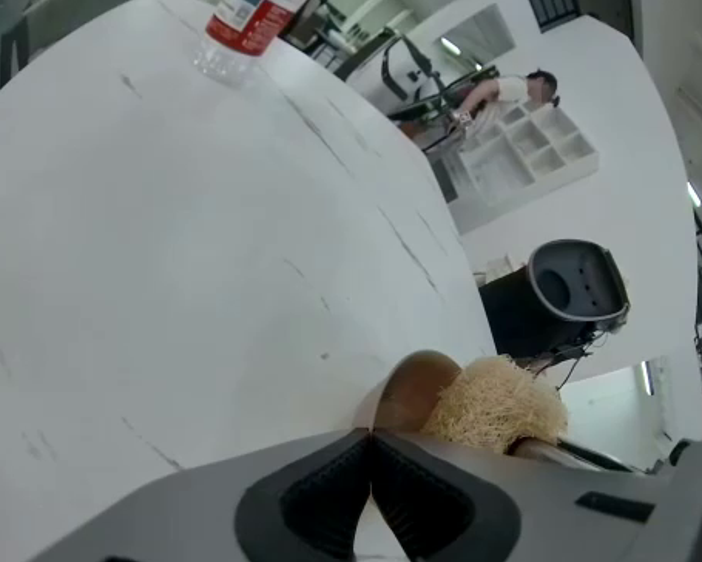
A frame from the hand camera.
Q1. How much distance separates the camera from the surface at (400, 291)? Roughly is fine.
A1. 10 in

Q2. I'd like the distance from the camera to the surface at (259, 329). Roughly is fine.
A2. 5 in

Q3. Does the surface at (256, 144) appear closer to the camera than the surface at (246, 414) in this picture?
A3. no

